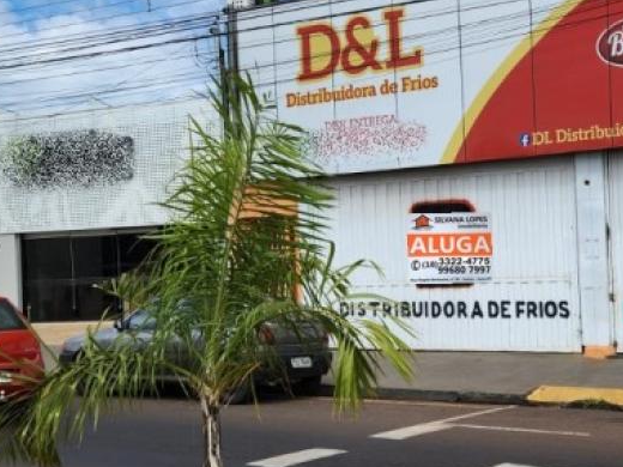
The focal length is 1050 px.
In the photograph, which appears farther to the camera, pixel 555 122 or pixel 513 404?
pixel 555 122

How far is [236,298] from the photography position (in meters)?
4.27

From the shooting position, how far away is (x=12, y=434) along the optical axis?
4.67 m

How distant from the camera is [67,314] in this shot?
25888 millimetres

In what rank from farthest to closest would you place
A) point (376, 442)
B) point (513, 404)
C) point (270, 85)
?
point (270, 85), point (513, 404), point (376, 442)

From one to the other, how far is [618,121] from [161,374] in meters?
11.6

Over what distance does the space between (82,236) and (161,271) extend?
21.2 metres

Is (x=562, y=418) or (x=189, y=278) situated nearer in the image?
(x=189, y=278)

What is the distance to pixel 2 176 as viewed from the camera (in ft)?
85.1

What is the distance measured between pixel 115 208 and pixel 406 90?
31.4 feet

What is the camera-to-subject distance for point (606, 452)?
9047 mm

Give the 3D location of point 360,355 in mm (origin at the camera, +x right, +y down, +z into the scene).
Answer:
(196, 482, 4172)

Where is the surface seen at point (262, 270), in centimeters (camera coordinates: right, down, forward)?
(-19, 15, 428)

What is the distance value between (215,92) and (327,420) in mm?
7408

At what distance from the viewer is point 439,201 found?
17.1 metres

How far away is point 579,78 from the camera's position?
1518 centimetres

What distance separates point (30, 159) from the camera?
25515 mm

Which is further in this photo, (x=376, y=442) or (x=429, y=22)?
(x=429, y=22)

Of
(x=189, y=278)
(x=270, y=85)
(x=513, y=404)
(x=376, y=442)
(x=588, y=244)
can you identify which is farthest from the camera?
(x=270, y=85)

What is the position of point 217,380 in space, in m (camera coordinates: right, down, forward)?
(-0.36, 0.58, 4.21)

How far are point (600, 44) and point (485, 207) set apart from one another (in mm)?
3193

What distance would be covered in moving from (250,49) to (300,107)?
1458 millimetres

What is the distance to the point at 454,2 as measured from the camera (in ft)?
53.9
